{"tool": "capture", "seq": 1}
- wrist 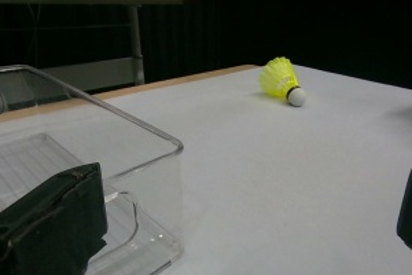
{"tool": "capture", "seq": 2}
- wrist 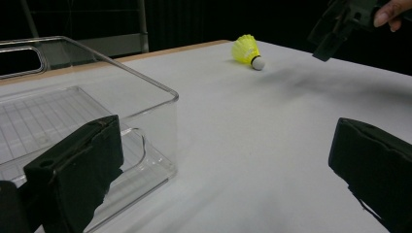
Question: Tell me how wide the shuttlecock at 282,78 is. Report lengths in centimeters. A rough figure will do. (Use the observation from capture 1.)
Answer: Approximately 6 centimetres.

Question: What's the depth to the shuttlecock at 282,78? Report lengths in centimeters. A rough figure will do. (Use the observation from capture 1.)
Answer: I'd say 46 centimetres.

